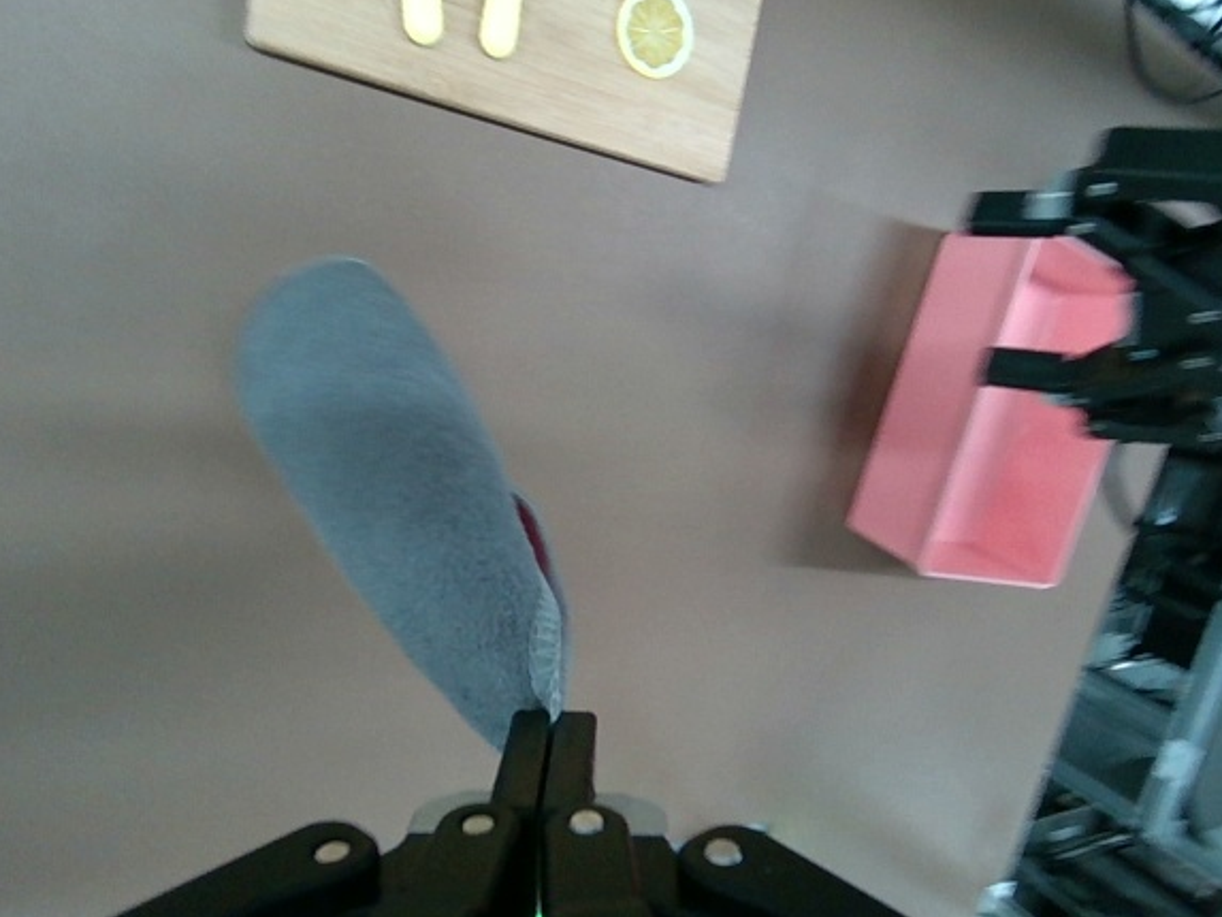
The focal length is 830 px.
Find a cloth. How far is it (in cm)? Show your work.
Position in the image: (402, 491)
Edge pixels: (330, 553), (496, 448)
Size in pixels = √((496 - 330)² + (553 - 448)²) = 196 px
Real size ≈ 5.5 cm
Depth = focal length × real size / size in pixels = 830 × 5.5 / 196 = 23.3 cm
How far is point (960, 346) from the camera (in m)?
0.76
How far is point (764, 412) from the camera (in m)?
0.73
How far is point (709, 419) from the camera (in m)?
0.70
